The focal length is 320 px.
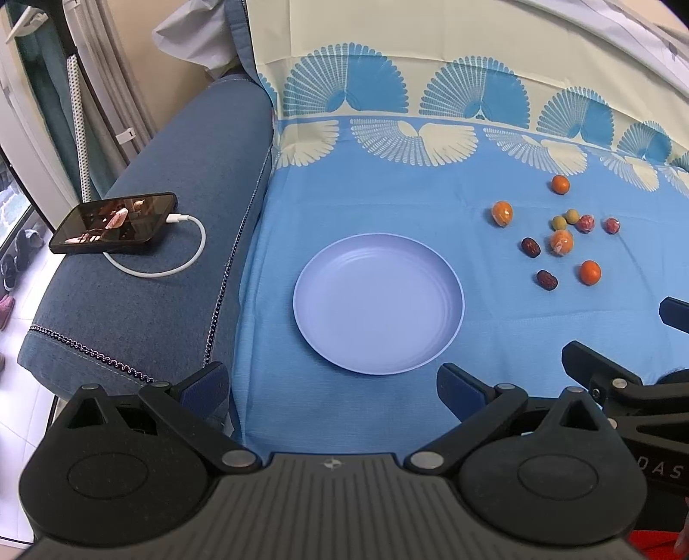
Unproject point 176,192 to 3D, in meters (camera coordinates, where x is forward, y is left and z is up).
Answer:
(0.334, 0.187, 0.112)

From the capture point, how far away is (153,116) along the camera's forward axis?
82.7cm

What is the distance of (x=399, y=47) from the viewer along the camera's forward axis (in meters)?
0.519

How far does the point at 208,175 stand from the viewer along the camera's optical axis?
0.381m

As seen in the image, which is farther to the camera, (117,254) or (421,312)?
(421,312)

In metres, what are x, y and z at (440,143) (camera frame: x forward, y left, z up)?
(0.598, -0.220, 0.302)

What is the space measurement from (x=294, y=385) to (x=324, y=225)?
25.3 cm

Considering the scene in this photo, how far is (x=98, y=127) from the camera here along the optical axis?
0.579m

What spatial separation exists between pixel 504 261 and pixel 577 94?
0.569m

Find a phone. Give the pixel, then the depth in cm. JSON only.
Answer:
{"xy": [114, 223], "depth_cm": 27.3}

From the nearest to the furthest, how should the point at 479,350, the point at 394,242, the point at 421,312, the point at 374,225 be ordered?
the point at 479,350 < the point at 421,312 < the point at 394,242 < the point at 374,225

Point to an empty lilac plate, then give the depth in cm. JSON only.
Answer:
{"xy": [379, 340], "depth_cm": 36.1}

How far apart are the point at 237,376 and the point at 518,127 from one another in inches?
30.61

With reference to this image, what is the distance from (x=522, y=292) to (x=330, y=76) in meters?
0.549

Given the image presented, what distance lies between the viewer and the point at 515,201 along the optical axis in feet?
1.594

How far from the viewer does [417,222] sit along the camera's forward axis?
0.479 meters

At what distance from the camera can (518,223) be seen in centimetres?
45.6

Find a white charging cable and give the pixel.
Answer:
[203, 238]

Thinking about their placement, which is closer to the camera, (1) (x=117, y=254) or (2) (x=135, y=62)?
(1) (x=117, y=254)

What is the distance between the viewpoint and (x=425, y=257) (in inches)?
16.12
